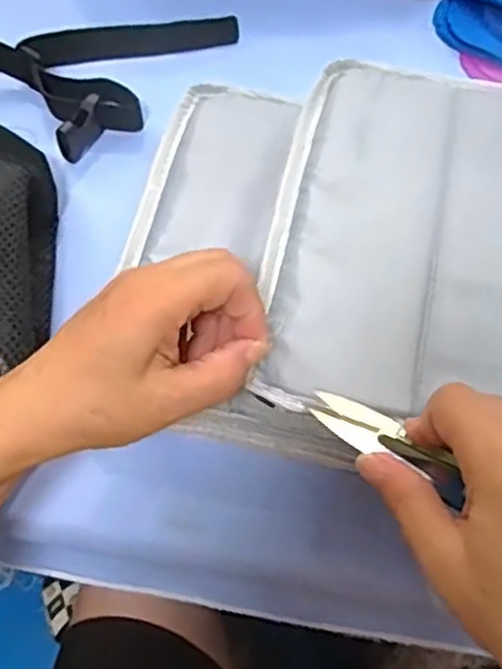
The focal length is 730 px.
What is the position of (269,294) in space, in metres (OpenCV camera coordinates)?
(0.010, -0.021, 0.370)

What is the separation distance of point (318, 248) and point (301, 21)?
0.234m

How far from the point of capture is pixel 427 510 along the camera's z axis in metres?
0.277

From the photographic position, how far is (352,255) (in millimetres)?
377

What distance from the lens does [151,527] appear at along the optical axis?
1.325ft

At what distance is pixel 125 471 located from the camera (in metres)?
0.401

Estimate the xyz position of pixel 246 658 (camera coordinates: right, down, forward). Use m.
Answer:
(-0.002, 0.338, 0.793)

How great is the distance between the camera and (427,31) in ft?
1.663

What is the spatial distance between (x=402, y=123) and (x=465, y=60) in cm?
12.9

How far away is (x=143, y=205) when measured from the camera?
434 millimetres

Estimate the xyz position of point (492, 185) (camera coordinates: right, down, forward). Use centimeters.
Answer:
(13.3, -8.2, 38.7)

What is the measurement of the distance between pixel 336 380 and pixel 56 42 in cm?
32.6

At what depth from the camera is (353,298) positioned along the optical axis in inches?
14.44

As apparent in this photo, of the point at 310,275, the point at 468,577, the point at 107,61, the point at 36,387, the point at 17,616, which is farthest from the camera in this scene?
the point at 17,616

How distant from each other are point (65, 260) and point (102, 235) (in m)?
0.028

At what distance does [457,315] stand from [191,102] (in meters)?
0.220

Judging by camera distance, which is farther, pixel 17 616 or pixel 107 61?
pixel 17 616

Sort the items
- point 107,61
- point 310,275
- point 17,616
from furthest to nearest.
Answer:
point 17,616, point 107,61, point 310,275

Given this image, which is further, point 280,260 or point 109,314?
point 280,260

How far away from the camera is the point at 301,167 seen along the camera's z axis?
1.295 feet

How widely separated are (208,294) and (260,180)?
16.4 cm

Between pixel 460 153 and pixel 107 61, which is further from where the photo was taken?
pixel 107 61

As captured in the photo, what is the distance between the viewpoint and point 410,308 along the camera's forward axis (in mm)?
360
